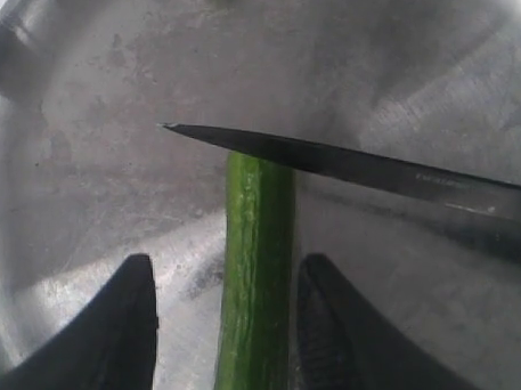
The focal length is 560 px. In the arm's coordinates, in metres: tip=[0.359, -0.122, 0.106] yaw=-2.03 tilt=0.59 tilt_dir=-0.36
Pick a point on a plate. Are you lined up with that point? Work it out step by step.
Plate: pixel (397, 27)
Going straight down, the gripper lands at: (236, 289)
Error right in the image ≈ 0.062 m
Error up in the image ≈ 0.098 m
Image right, in the arm's axes = (cos(yaw), sin(yaw)) = (cos(-2.03), sin(-2.03)) = (-0.443, -0.896)
Image up, in the arm's axes = (-sin(yaw), cos(yaw)) = (0.896, -0.443)
Move = error right × image right + error up × image up = 0.062 × (-0.443, -0.896) + 0.098 × (0.896, -0.443) = (0.060, -0.099) m
Goal = tip + move = (0.359, -0.122) + (0.060, -0.099) = (0.419, -0.221) m
Length of the move = √(0.060² + (-0.099)²) = 0.116 m
Lined up (within 0.02 m)? 0.116 ≥ 0.02, so no
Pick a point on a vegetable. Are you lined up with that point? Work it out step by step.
Vegetable: pixel (250, 387)
Going straight down, the gripper lands at: (236, 289)
Error right in the image ≈ 0.005 m
Error up in the image ≈ -0.028 m
Image right, in the arm's axes = (cos(yaw), sin(yaw)) = (cos(-2.03), sin(-2.03)) = (-0.443, -0.896)
Image up, in the arm's axes = (-sin(yaw), cos(yaw)) = (0.896, -0.443)
Move = error right × image right + error up × image up = 0.005 × (-0.443, -0.896) + (-0.028) × (0.896, -0.443) = (-0.027, 0.008) m
Goal = tip + move = (0.359, -0.122) + (-0.027, 0.008) = (0.332, -0.114) m
Length of the move = √((-0.027)² + 0.008²) = 0.028 m
Lined up (within 0.02 m)? 0.028 ≥ 0.02, so no
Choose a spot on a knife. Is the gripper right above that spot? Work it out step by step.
Knife: pixel (490, 196)
Going straight down, the gripper lands at: (236, 289)
Error right in the image ≈ 0.082 m
Error up in the image ≈ 0.029 m
Image right, in the arm's axes = (cos(yaw), sin(yaw)) = (cos(-2.03), sin(-2.03)) = (-0.443, -0.896)
Image up, in the arm's axes = (-sin(yaw), cos(yaw)) = (0.896, -0.443)
Move = error right × image right + error up × image up = 0.082 × (-0.443, -0.896) + 0.029 × (0.896, -0.443) = (-0.010, -0.086) m
Goal = tip + move = (0.359, -0.122) + (-0.010, -0.086) = (0.349, -0.208) m
Length of the move = √((-0.010)² + (-0.086)²) = 0.087 m
Lined up (within 0.02 m)? 0.087 ≥ 0.02, so no
